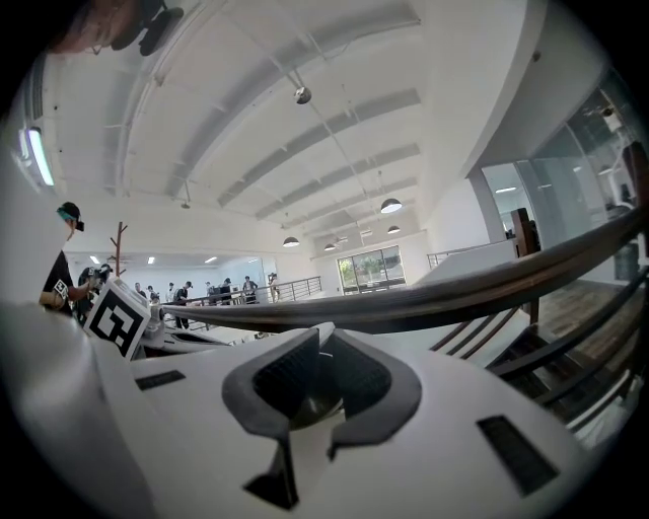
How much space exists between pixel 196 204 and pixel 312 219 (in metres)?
4.01

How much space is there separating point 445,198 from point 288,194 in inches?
174.75

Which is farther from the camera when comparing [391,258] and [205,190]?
[391,258]

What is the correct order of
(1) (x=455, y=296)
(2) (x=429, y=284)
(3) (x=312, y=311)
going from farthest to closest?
(3) (x=312, y=311) > (2) (x=429, y=284) > (1) (x=455, y=296)

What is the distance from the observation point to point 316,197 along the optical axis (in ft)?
16.20

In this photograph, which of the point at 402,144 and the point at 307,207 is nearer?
the point at 402,144

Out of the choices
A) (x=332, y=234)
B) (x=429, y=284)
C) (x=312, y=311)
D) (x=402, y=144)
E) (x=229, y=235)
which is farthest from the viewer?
(x=332, y=234)

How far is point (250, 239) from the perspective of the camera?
5.05m

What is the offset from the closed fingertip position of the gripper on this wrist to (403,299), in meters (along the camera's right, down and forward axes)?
(0.142, 0.025, 0.137)

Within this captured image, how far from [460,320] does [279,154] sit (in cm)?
393.8

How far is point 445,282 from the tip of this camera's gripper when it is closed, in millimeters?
243

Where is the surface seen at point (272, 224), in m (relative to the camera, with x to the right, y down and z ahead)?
(-2.058, -1.174, 5.683)

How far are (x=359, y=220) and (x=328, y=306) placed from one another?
602.0 centimetres

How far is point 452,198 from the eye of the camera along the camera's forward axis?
2.59 m

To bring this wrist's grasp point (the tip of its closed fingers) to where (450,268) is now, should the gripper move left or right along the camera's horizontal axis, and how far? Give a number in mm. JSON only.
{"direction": "right", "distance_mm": 1349}

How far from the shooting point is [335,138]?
210.6cm

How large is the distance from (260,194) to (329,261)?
3637 millimetres

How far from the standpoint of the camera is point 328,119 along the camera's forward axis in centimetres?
234.4

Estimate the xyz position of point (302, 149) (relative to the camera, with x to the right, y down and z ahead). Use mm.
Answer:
(-478, -2221, 2830)

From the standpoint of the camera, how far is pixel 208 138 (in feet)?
6.14

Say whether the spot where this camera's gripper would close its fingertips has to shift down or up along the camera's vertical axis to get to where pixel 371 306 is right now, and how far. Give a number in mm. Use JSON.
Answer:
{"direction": "down", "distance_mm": 42}

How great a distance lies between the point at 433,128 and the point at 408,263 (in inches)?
170.93

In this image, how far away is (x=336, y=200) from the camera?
540.4 cm

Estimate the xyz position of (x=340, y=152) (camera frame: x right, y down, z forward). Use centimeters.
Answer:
(35.9, -247.7, 328.6)

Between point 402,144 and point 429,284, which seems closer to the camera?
point 429,284

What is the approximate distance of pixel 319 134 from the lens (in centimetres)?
264.3

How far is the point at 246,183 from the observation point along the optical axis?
353.7 cm
